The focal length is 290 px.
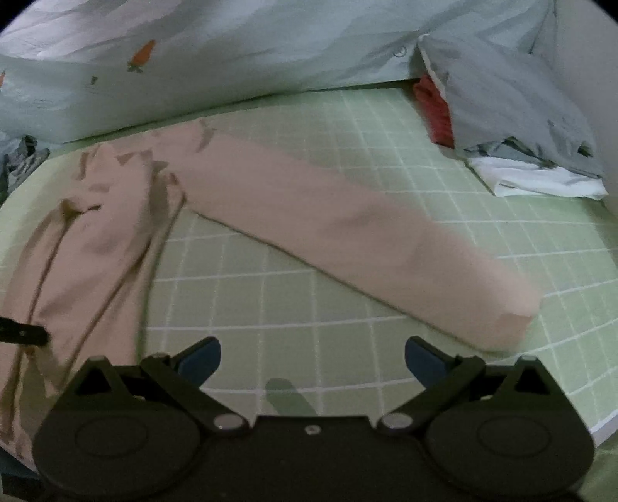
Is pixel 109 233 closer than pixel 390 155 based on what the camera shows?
Yes

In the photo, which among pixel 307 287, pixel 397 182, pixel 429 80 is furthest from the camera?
pixel 429 80

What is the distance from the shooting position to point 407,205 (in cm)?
26.6

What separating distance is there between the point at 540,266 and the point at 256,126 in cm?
41.1

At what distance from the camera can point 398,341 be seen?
182 millimetres

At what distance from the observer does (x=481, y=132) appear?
0.828 ft

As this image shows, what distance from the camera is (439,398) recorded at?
62mm

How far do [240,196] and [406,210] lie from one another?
166 millimetres

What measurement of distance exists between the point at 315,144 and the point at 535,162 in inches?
11.15

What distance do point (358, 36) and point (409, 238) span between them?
374 millimetres

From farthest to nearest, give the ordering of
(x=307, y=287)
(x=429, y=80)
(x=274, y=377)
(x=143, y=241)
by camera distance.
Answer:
(x=429, y=80) > (x=143, y=241) > (x=307, y=287) > (x=274, y=377)

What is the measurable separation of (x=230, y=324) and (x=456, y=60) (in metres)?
0.415

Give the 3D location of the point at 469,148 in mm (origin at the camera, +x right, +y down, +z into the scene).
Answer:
(179, -138, 274)

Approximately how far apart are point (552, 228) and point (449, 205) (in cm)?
13.9

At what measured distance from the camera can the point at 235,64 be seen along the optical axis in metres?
0.375

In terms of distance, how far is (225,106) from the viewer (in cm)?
45.9

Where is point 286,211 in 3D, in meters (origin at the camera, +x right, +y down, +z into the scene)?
(-0.027, -0.052, 0.262)

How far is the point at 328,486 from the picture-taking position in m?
0.037

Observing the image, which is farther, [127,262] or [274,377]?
[127,262]

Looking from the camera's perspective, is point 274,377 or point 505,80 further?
point 505,80

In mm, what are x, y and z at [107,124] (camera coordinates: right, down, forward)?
(-445, -307, 436)

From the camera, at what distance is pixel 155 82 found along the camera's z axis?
368 millimetres

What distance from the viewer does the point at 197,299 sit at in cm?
20.8
